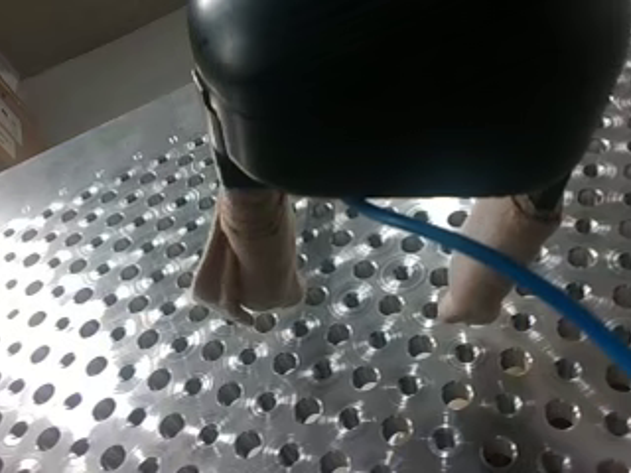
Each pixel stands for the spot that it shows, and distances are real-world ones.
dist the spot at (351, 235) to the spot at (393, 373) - 6 centimetres
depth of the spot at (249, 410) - 19 centimetres
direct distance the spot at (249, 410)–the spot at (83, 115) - 193 centimetres
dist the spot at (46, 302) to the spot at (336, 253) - 12 centimetres
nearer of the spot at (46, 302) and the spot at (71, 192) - the spot at (46, 302)
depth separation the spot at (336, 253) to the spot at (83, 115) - 171 centimetres
